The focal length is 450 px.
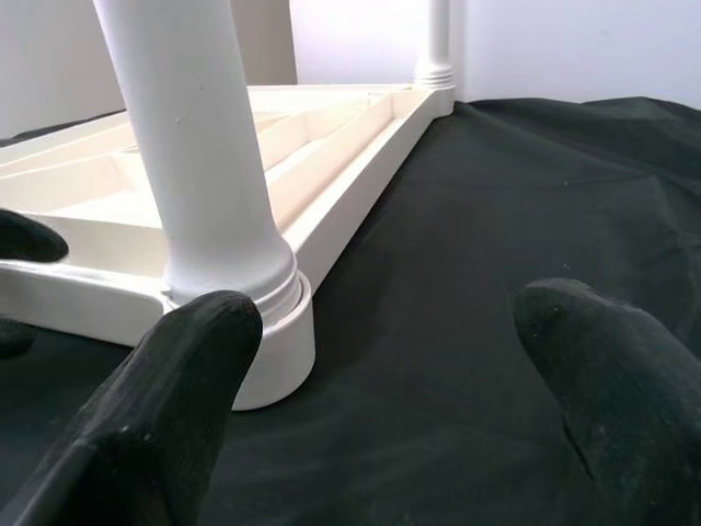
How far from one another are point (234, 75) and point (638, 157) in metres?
0.362

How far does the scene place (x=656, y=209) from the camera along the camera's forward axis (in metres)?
0.277

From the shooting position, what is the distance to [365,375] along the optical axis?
6.75 inches

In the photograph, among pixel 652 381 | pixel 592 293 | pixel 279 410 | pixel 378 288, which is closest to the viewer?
pixel 652 381

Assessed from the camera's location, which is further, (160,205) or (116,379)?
(160,205)

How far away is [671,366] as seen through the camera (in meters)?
0.063

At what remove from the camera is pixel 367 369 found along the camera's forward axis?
0.570 feet

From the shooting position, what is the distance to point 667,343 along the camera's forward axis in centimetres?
6.7

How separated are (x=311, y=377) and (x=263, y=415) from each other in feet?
0.079

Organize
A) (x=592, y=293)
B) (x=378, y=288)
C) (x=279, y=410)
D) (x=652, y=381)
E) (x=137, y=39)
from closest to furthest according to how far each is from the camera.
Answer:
(x=652, y=381) < (x=592, y=293) < (x=137, y=39) < (x=279, y=410) < (x=378, y=288)

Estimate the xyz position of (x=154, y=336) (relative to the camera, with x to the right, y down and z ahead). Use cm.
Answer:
(-3.2, 1.3, 7.3)

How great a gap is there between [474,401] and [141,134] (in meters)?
0.140

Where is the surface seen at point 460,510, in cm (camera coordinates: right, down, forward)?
(3.2, 7.1, 12.4)

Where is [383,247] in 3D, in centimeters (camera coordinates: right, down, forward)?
(2.0, -0.6, 25.9)

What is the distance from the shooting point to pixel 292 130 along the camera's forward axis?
458 millimetres

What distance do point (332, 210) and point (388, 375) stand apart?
0.102 meters

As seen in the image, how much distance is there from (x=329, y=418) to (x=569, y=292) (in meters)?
0.098

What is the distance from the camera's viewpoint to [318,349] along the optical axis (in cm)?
18.6

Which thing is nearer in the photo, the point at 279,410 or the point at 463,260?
the point at 279,410

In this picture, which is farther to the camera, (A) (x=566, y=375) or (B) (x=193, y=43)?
(B) (x=193, y=43)

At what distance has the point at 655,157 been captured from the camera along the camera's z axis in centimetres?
36.4

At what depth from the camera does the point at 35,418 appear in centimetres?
16.6

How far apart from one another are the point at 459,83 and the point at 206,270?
57.3cm
